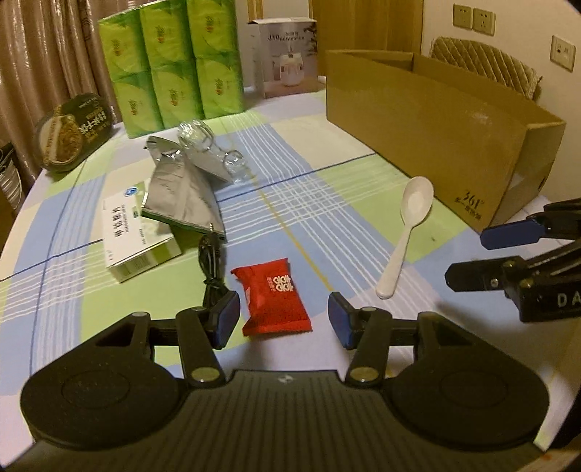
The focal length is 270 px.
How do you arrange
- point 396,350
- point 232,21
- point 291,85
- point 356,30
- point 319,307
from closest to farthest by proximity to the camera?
point 396,350
point 319,307
point 232,21
point 291,85
point 356,30

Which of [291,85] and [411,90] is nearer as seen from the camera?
[411,90]

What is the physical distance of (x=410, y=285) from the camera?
0.202 m

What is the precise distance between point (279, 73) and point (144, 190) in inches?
16.35

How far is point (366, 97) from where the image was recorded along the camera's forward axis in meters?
0.328

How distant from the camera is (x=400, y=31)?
2.292 feet

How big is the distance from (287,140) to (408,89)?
0.650 ft

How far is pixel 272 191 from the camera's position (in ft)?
0.998

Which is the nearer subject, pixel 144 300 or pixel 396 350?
pixel 396 350

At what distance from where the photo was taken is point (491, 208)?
8.19 inches

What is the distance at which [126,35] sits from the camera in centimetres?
31.6

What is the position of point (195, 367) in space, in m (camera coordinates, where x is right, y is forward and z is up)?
(-0.024, 0.064, -0.036)

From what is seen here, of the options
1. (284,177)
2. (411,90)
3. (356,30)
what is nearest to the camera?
(411,90)

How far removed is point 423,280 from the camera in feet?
0.669

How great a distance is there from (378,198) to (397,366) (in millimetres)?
185

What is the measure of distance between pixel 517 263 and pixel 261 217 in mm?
228

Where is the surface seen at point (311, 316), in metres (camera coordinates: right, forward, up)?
(0.019, 0.190, -0.061)

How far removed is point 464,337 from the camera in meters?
0.070

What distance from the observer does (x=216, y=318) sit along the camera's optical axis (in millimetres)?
104

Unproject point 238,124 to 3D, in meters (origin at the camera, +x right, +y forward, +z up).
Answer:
(-0.085, 0.455, 0.194)

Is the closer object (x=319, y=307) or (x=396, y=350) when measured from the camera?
(x=396, y=350)

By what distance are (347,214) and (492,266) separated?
165 mm

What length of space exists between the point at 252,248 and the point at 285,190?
91 mm
